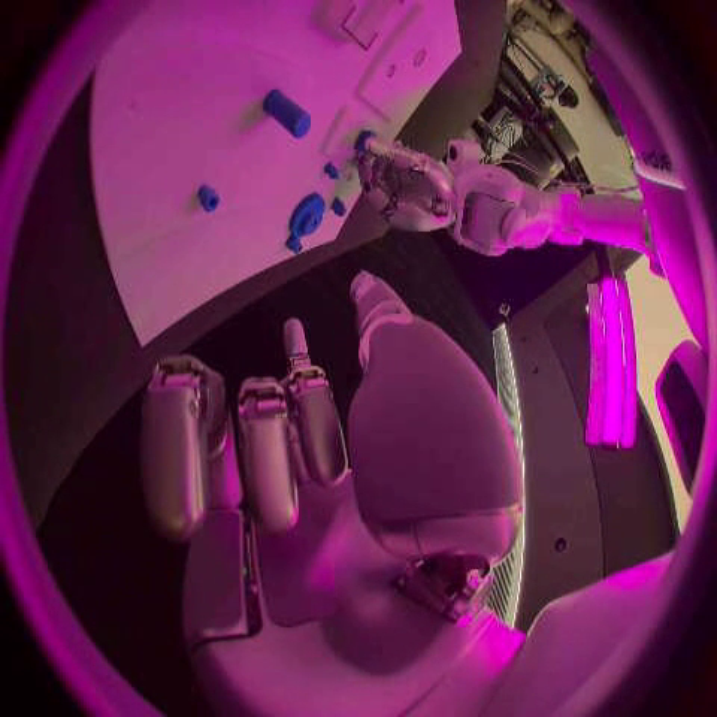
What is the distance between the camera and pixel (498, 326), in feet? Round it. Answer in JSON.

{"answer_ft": 8}

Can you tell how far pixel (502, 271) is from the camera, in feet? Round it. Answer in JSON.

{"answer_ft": 7}

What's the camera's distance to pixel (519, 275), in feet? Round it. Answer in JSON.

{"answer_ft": 6}

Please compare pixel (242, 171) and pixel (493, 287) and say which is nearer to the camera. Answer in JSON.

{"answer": "pixel (242, 171)"}

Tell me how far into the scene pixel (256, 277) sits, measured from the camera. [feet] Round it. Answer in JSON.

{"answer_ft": 1}

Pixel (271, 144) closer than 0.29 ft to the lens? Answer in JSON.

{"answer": false}

